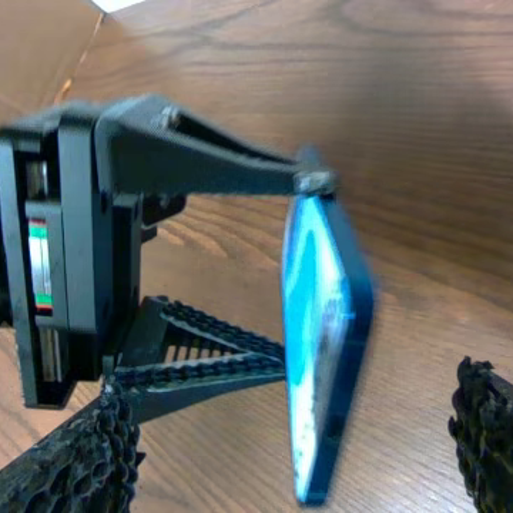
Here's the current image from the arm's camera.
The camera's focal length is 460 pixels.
Is the separation between the phone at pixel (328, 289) and the tool tip below 60 mm? Yes or no?
=> yes
